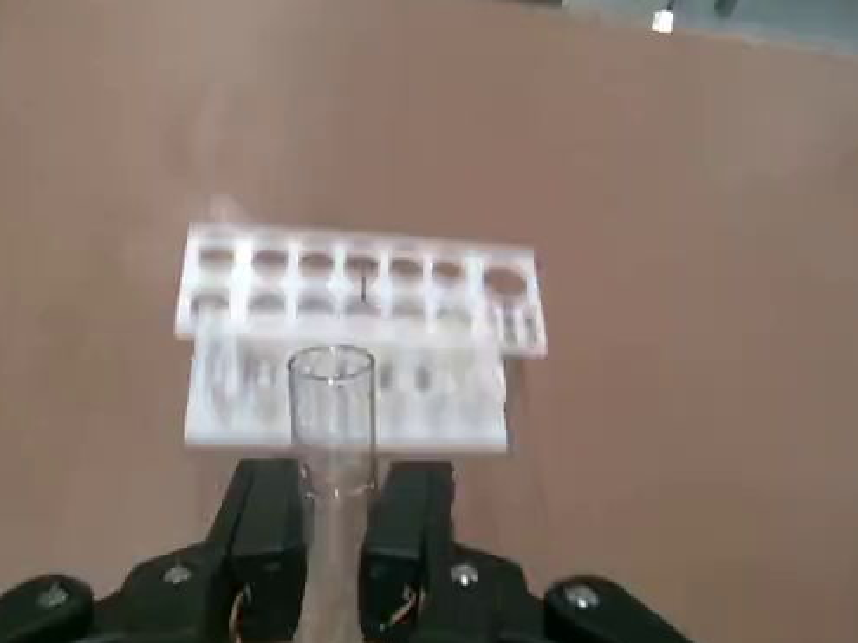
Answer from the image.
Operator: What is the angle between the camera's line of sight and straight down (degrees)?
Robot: 33 deg.
